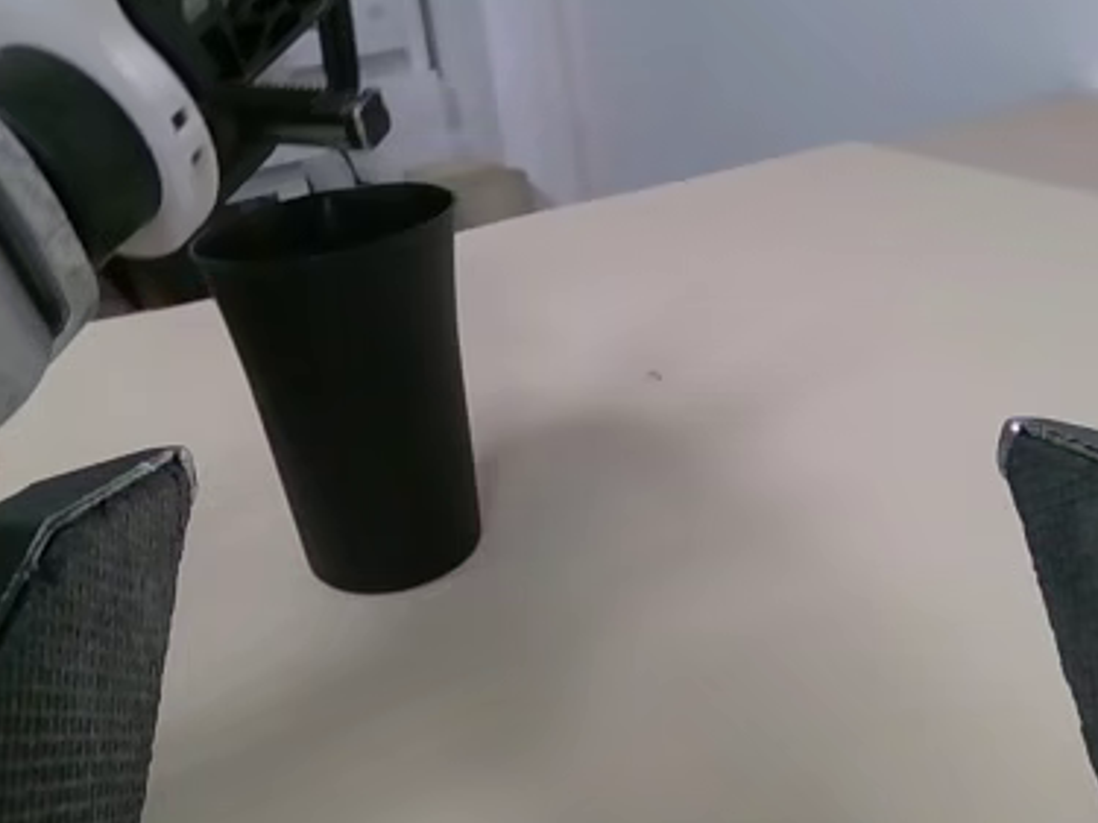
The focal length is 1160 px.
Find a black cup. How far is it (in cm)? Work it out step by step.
Location: (346, 388)
Edges: (256, 398), (463, 382)
Size in the image = √((463 − 256)² + (398 − 382)²) = 208 px
Actual size ≈ 6.2 cm
Depth = focal length × actual size ÷ size in the image = 1160 × 6.2 ÷ 208 = 34.6 cm
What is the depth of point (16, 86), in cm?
22.6
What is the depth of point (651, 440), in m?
0.412
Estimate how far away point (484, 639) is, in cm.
31.9
